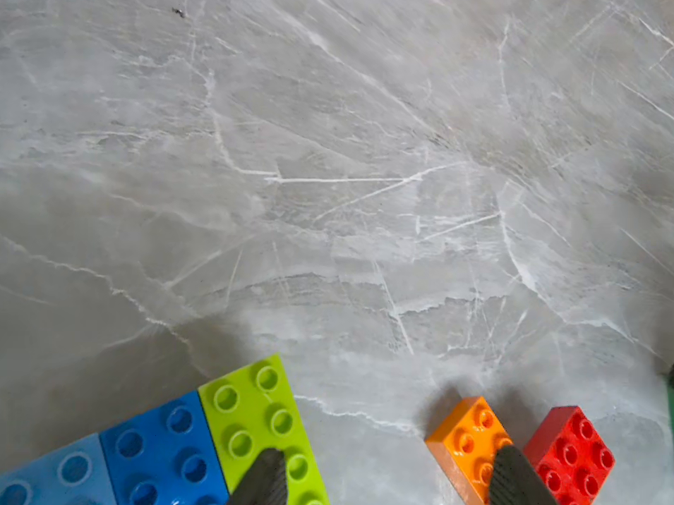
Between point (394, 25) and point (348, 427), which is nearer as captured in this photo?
point (348, 427)

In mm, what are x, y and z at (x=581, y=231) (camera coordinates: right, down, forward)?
(179, -14, 328)

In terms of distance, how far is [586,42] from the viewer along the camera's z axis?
40.0cm

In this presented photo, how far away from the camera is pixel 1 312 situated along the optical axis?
20.8 cm

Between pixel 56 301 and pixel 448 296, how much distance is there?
192 millimetres

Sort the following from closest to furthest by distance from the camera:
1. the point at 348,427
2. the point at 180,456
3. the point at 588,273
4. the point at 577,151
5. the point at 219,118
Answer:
the point at 180,456
the point at 348,427
the point at 219,118
the point at 588,273
the point at 577,151

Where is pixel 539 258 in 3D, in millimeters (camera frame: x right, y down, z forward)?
(137, 3, 308)

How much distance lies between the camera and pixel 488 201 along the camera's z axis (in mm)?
308

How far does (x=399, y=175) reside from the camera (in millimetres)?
290

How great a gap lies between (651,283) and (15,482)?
0.379 metres

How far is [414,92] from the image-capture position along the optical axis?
314 millimetres

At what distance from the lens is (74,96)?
0.789 ft

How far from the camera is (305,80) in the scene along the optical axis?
11.31 inches

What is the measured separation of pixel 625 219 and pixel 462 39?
183mm

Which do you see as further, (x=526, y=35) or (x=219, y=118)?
(x=526, y=35)

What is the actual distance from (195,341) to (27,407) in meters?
0.063

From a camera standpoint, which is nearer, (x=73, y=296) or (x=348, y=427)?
(x=73, y=296)

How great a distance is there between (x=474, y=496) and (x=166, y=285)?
173 millimetres

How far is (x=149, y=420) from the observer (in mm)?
179

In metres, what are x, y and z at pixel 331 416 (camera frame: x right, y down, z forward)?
(-0.001, 0.072, 0.237)

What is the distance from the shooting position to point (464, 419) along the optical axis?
0.236 m

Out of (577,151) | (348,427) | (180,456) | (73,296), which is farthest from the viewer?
(577,151)

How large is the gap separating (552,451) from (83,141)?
26.2 cm
